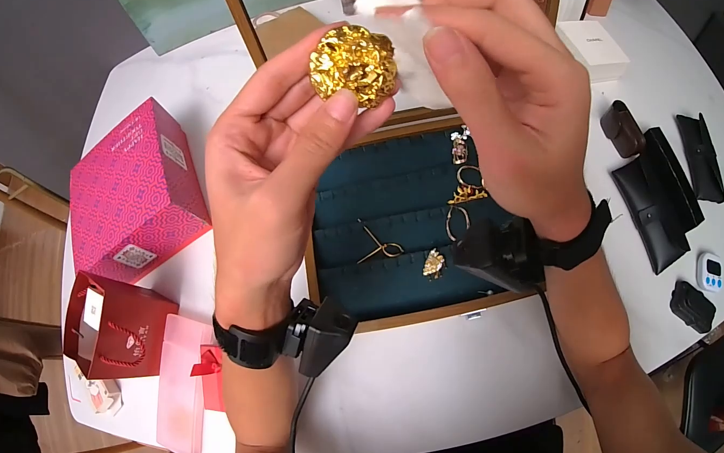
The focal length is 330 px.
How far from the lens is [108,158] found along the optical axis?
15.74 inches

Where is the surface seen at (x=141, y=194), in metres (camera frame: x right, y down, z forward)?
(-0.287, -0.039, 0.361)

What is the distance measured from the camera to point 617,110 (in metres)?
0.37

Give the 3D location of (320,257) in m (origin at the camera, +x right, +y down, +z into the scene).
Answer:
(-0.049, 0.037, 0.398)

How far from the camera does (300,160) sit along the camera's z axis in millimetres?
143

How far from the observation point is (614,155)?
1.297 feet

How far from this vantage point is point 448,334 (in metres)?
0.38

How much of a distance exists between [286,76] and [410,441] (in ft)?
1.29

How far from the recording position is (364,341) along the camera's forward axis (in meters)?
0.39

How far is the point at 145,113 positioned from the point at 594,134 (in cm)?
70.5

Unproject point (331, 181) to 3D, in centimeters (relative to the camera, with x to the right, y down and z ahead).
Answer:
(-4.0, -5.8, 42.7)

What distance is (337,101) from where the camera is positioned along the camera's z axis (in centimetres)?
14.6

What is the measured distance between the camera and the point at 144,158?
0.38 metres

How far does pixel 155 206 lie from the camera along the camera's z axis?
1.155 ft
